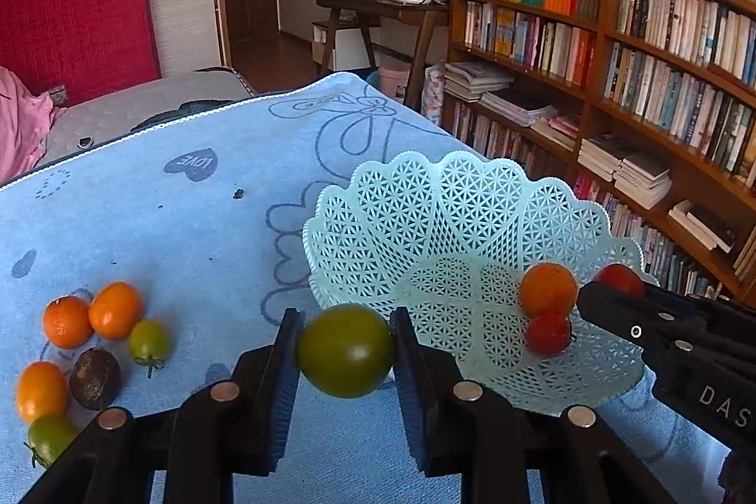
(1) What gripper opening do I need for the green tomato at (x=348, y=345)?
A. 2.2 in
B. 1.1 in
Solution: B.
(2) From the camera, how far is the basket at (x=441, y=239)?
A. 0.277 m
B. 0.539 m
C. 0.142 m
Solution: A.
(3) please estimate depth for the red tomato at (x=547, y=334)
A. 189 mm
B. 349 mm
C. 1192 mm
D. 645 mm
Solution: A.
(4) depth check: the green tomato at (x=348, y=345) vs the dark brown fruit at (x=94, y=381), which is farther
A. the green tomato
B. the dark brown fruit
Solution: B.
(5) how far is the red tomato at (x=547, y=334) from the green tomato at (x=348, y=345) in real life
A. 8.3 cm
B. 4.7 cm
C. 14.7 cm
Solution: C.
